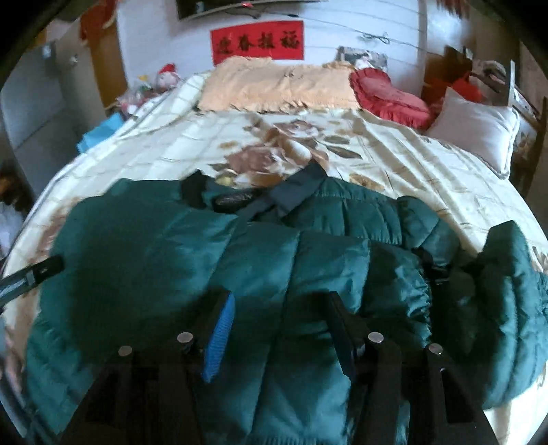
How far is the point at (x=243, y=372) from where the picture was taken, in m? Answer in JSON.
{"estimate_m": 0.085}
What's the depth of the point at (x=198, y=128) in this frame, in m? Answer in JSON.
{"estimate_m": 0.456}
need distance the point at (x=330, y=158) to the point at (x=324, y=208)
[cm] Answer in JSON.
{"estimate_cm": 16.4}
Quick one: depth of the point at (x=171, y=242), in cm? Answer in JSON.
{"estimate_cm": 12.5}
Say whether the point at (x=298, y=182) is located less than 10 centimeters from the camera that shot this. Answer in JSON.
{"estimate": false}
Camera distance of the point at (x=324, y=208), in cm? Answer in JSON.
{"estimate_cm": 18.8}
